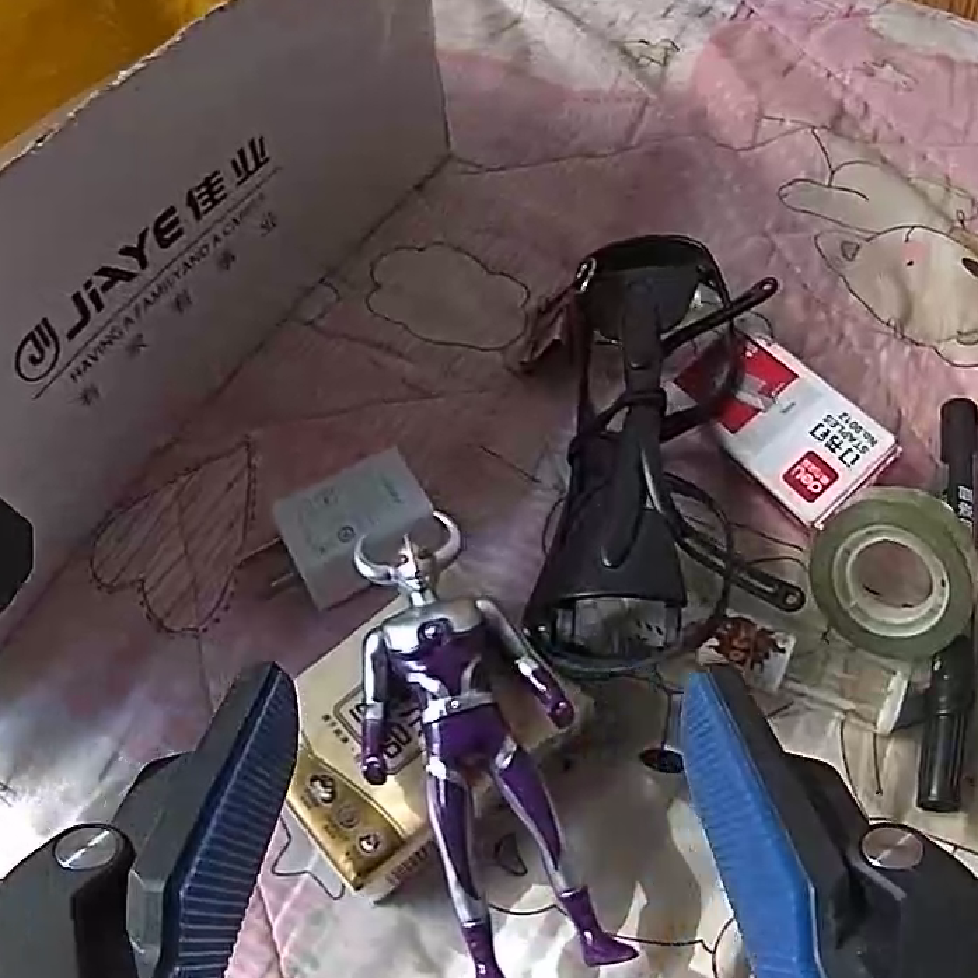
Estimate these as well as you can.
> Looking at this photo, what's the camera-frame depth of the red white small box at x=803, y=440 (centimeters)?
~24.1 centimetres.
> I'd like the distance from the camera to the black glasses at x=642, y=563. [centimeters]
~21.1 centimetres.
